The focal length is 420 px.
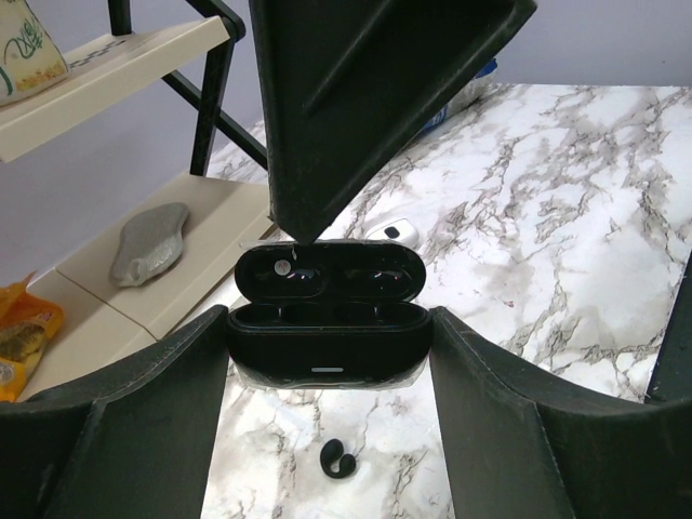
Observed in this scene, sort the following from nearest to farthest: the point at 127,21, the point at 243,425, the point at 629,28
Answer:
the point at 243,425
the point at 127,21
the point at 629,28

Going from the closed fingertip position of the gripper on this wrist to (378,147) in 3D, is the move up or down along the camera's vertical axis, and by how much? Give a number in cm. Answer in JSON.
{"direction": "up", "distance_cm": 4.9}

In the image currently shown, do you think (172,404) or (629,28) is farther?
(629,28)

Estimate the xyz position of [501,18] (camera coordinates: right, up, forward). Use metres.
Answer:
(0.032, 0.052, 0.089)

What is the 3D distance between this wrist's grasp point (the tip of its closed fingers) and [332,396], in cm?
21.2

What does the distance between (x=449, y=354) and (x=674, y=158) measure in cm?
46.6

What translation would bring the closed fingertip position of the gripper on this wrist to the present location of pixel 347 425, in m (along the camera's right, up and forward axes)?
(0.005, -0.103, 0.171)

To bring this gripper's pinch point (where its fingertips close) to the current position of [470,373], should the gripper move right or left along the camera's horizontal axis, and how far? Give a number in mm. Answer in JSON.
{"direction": "right", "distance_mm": 35}

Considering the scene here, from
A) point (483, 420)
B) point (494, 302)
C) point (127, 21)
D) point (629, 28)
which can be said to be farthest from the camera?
point (629, 28)

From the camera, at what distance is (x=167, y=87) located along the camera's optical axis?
2.186ft

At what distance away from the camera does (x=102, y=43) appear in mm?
513

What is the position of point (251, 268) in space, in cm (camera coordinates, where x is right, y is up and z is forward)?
(-3.3, -0.1, 14.3)

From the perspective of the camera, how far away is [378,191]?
0.535 m

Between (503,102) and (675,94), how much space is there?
20.6 centimetres

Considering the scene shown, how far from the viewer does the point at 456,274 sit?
401 mm

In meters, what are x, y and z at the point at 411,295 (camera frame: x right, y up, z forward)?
(0.021, -0.010, 0.143)

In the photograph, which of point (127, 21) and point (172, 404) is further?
point (127, 21)

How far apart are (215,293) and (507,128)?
432 millimetres

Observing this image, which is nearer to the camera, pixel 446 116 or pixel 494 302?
pixel 494 302

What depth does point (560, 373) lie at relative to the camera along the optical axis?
0.306 m

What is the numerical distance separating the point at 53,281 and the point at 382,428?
474 mm

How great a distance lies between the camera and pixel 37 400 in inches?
2.85

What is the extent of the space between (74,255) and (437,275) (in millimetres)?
490

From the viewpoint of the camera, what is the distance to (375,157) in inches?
4.32

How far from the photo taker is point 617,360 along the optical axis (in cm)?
30.2

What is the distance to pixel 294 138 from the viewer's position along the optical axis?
108 millimetres

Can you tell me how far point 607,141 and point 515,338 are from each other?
1.004 feet
